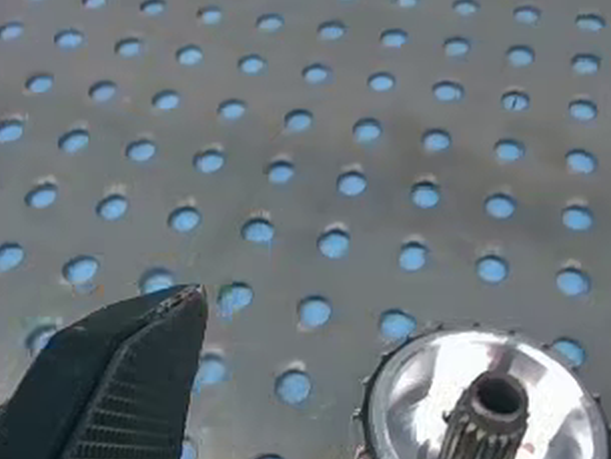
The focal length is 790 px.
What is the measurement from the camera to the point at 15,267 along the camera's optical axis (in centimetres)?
16.8

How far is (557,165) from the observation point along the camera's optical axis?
0.17m

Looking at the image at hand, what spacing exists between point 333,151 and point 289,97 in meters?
0.02

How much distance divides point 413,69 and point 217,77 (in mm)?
48

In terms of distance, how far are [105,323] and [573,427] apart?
64 mm

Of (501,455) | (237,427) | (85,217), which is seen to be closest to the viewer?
(501,455)

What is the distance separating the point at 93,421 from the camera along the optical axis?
71mm

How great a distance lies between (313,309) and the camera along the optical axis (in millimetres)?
157

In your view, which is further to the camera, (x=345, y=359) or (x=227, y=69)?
(x=227, y=69)

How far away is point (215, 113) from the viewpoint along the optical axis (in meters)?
0.19

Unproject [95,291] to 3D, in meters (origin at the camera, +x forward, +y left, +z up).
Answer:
(0.163, 0.041, -0.012)

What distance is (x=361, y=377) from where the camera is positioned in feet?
0.48

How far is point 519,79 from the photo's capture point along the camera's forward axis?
19.2 cm

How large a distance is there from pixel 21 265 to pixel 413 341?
91mm

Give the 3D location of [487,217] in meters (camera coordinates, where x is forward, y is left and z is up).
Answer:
(0.168, -0.039, 0.003)

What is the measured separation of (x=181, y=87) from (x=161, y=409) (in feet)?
0.40

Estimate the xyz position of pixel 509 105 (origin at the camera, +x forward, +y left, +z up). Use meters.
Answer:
(0.189, -0.050, 0.030)

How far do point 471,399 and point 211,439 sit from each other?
2.32 inches

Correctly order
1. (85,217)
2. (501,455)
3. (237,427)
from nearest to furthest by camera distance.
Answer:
(501,455)
(237,427)
(85,217)

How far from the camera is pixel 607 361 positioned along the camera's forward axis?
0.480 ft

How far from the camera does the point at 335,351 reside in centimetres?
15.2

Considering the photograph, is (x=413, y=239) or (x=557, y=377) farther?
(x=413, y=239)

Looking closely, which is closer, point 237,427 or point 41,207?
point 237,427
